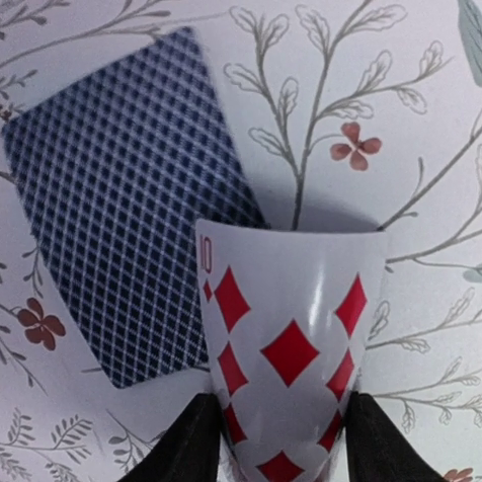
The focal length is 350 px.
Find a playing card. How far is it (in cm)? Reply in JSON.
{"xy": [289, 299], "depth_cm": 6.9}
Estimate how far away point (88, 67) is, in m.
0.078
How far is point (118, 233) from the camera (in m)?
0.085
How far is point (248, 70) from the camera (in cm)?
7.9
